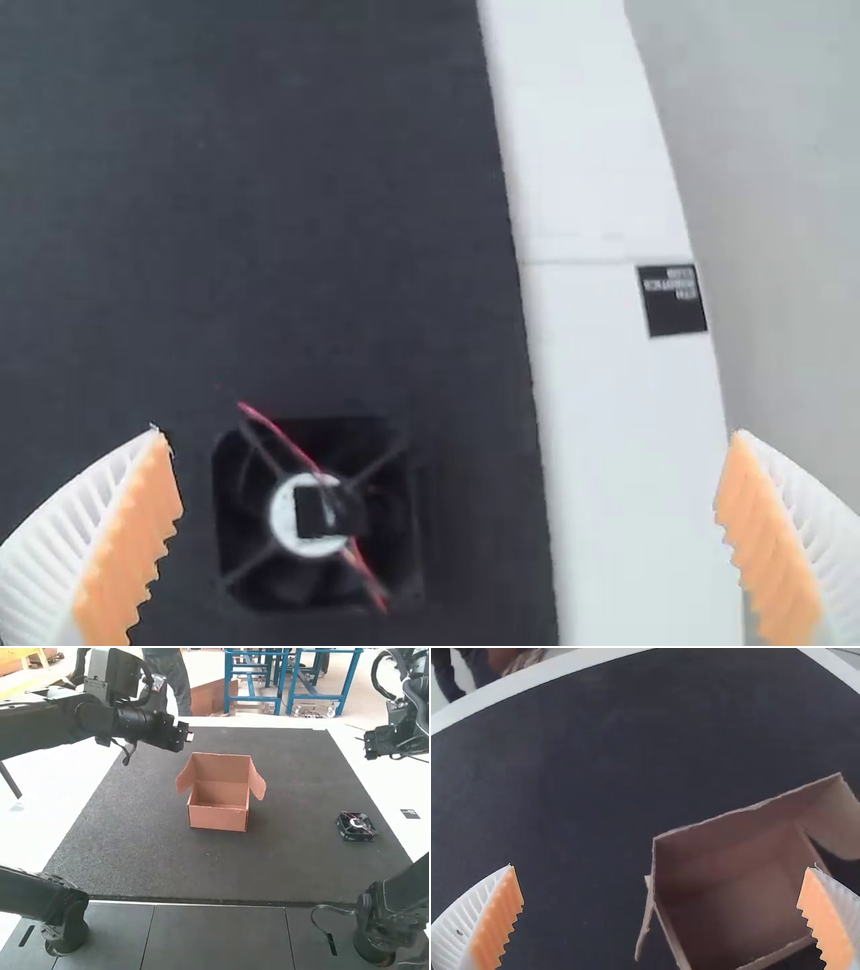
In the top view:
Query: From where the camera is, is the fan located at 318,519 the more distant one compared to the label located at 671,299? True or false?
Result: False.
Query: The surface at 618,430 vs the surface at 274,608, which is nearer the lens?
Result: surface at 274,608
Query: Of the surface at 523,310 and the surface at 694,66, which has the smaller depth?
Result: surface at 523,310
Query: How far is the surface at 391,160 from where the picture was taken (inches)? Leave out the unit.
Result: 16.2
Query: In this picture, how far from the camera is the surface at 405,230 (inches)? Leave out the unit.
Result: 15.8
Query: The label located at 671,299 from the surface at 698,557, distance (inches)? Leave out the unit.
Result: 6.4
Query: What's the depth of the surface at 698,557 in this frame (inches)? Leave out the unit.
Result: 16.0
